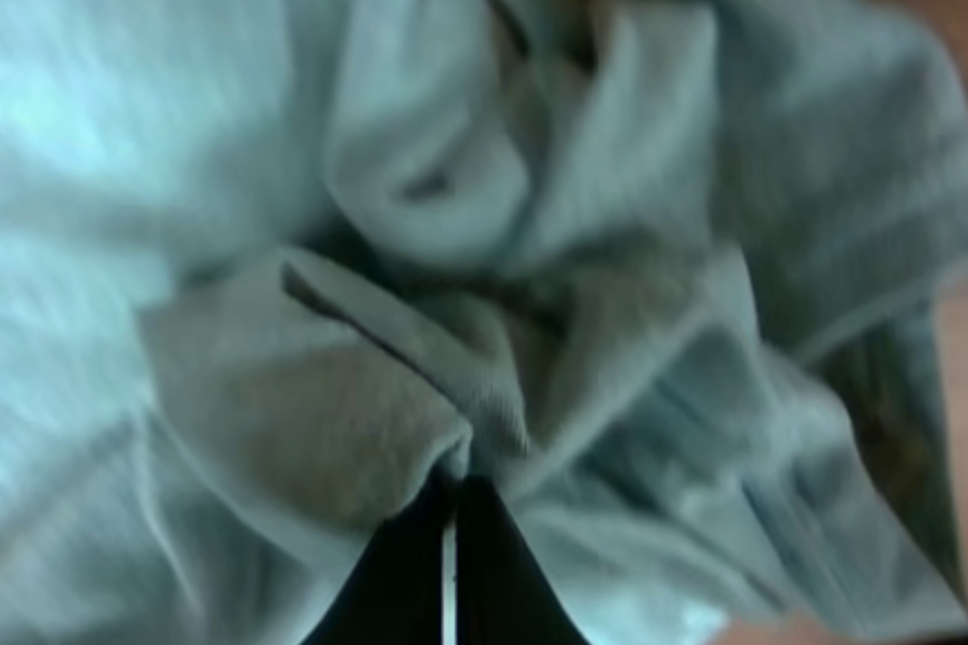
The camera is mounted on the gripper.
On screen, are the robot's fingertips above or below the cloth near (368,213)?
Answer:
Below
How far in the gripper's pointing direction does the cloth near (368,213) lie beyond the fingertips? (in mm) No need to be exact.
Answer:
37 millimetres
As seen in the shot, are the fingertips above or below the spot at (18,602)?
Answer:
Above
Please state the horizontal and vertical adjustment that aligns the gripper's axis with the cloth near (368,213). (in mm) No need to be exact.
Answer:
Left by 13 millimetres, up by 26 millimetres
